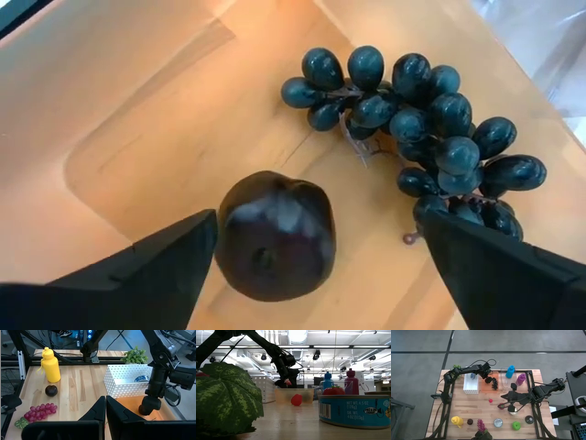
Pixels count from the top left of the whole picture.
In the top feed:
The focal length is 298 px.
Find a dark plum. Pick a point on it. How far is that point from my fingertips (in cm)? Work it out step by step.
Where the fingertips would meet: pixel (323, 219), depth ≈ 11.0 cm
Dark plum: pixel (275, 237), depth ≈ 12.0 cm
Forward = object depth - fingertip depth = 12.0 - 11.0 = 1.0 cm
Right of the fingertips ≈ -1.8 cm
Down from the fingertips ≈ 0.9 cm
Distance = √(forward² + right² + down²) = √(1.0² + (-1.8)² + 0.9²) = 2.2 cm
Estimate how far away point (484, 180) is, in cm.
15.0
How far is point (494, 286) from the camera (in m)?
0.074
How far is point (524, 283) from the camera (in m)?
0.066
